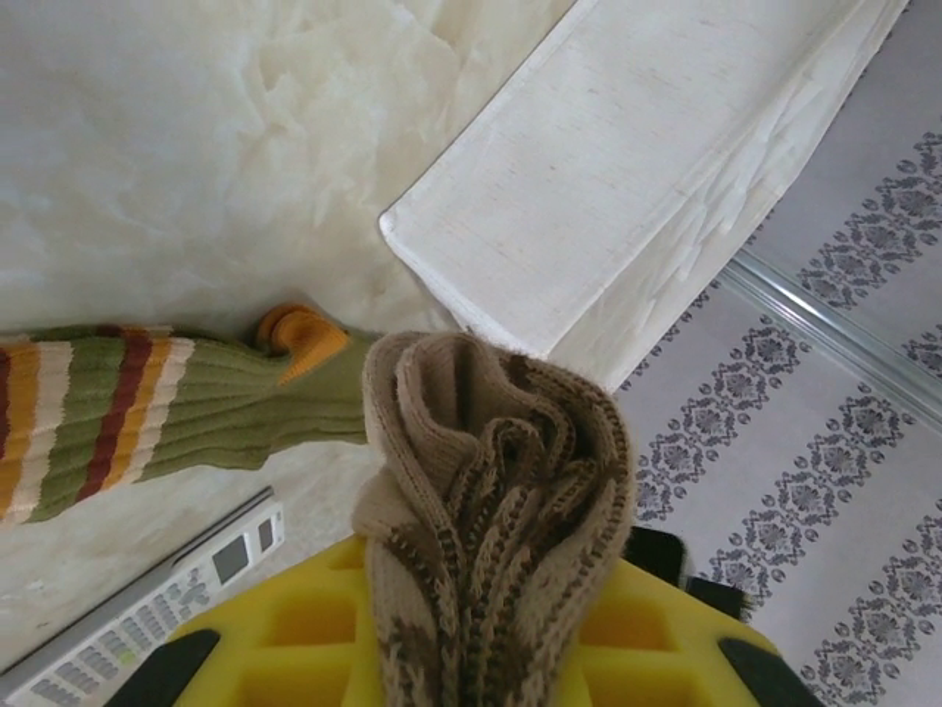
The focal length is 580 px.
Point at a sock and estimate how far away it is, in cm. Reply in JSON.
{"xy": [492, 516], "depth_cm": 7.2}
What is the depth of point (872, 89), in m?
0.45
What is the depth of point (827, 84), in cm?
37.8
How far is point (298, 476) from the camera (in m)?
0.41
